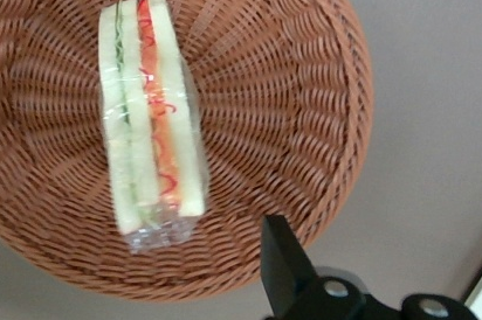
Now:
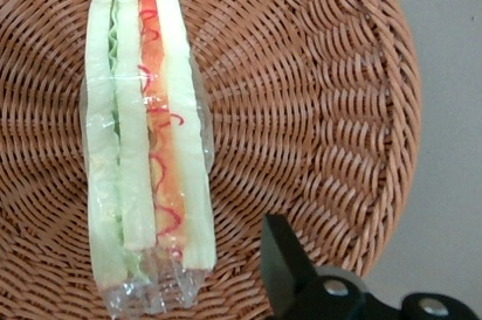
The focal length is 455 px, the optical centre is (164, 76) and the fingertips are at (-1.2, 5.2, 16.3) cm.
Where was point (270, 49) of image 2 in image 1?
[251, 36]
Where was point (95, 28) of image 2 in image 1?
[105, 39]
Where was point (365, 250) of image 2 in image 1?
[336, 192]
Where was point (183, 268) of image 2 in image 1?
[180, 216]
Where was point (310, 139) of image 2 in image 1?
[292, 105]
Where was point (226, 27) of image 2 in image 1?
[212, 23]
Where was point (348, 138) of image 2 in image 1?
[319, 103]
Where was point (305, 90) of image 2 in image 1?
[284, 66]
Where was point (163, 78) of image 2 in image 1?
[158, 77]
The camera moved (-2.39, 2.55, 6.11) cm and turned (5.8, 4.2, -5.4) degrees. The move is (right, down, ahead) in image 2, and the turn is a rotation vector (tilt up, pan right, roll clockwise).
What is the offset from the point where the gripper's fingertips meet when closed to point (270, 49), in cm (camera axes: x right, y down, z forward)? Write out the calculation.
Match in image 1: (251, 36)
Lens distortion: small
With the camera's turn undone = (251, 36) rotated by (-5.8, -4.2, 5.4) degrees = (218, 89)
Parallax in x = 218 - 270 = -52 px
Pixels from centre = 218 - 164 = 54 px
Depth = (focal length · move right - pixels from centre · move ahead) / parallax = (455 · (-2.39) - 54 · 6.11) / (-52) = (-1087.45 - 329.94) / (-52) = -1417.39 / (-52) = 27.3 cm
Right of the camera = (x - centre x) · depth / focal length = (270 - 164) · 27.3 / 455 = 6.4 cm
Down from the camera = (y - centre y) · depth / focal length = (49 - 76) · 27.3 / 455 = -1.6 cm
From the fingertips = (right, down, depth) - fingertips = (6.4, -1.6, 27.3) - (-1.2, 5.2, 16.3) = (7.6, -6.8, 11.0) cm
Between the fingers? no
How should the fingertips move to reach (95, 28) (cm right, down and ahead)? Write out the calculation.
Match in image 1: (105, 39)
Lens distortion: small
With the camera's turn undone = (105, 39) rotated by (-5.8, -4.2, 5.4) degrees = (73, 78)
Parallax in y = 78 - 28 = 50 px
Pixels from centre = 78 - 76 = 2 px
Depth = (focal length · move down - pixels from centre · move ahead) / parallax = (455 · 2.55 - 2 · 6.11) / 50 = (1160.25 - 12.22) / 50 = 1148.03 / 50 = 23.0 cm
Right of the camera = (x - centre x) · depth / focal length = (95 - 164) · 23.0 / 455 = -3.5 cm
Down from the camera = (y - centre y) · depth / focal length = (28 - 76) · 23.0 / 455 = -2.4 cm
From the fingertips = (right, down, depth) - fingertips = (-3.5, -2.4, 23.0) - (-1.2, 5.2, 16.3) = (-2.3, -7.6, 6.7) cm
Between the fingers? no
